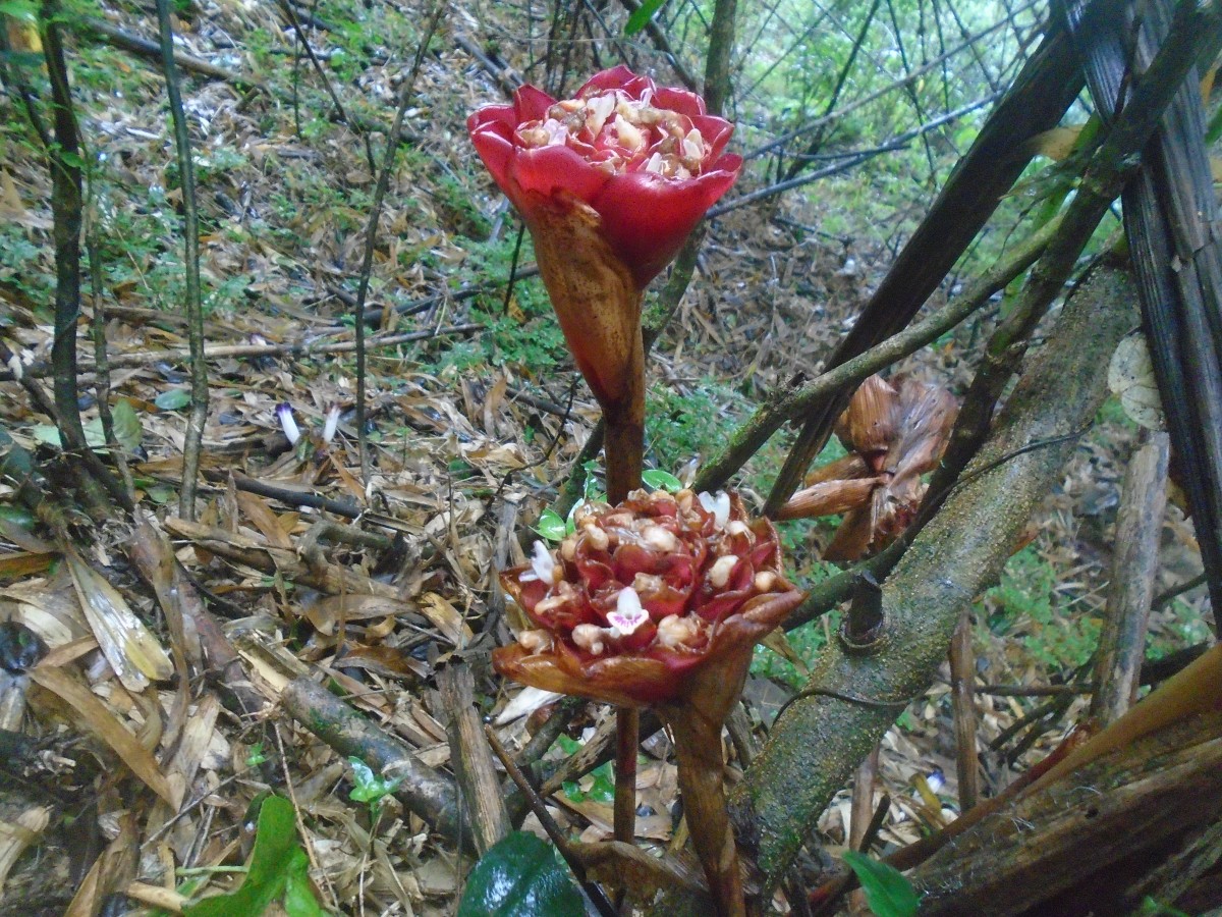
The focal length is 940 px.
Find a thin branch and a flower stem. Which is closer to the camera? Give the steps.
Thin branch: at (866, 363), depth ≈ 39.9 cm
Flower stem: at (617, 489), depth ≈ 31.5 cm
Depths: 31.5 < 39.9
Closer: flower stem
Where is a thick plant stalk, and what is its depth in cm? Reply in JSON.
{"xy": [931, 582], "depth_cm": 34.0}
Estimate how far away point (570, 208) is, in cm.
27.1
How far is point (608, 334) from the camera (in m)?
0.29
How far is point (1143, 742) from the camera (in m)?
0.30
